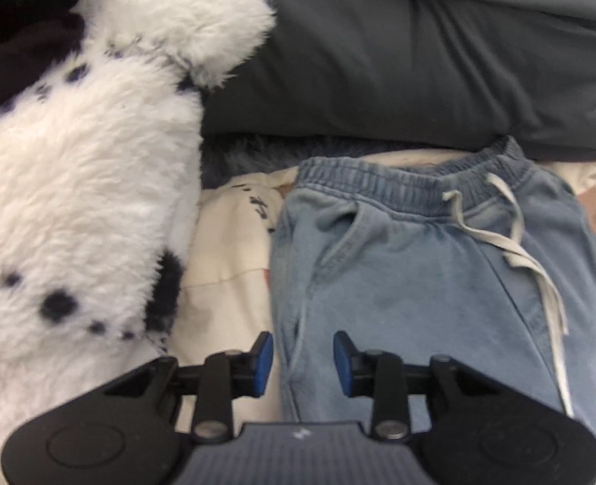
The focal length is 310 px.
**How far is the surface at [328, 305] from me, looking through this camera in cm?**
19.5 cm

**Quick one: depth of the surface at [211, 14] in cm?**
10.5 cm

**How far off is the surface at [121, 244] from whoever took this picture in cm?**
9.0 cm

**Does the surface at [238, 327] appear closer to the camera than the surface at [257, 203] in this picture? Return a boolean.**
True

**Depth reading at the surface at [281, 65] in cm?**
21.4 cm

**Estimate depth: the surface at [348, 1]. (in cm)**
18.5 cm

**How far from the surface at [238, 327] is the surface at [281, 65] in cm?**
19.7 cm

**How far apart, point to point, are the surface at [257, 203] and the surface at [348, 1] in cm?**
18.1 cm

